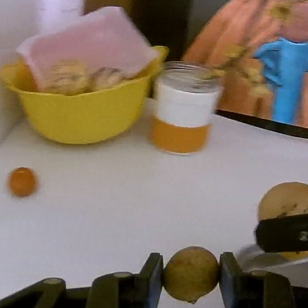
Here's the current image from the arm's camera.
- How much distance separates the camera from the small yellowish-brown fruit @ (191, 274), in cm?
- 14.0 centimetres
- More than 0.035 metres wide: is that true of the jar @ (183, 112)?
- Yes
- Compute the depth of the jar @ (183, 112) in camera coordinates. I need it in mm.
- 378 millimetres
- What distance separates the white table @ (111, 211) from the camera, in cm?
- 31.5 centimetres
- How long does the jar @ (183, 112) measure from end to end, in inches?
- 4.6 inches
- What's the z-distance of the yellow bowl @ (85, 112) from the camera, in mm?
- 334 millimetres
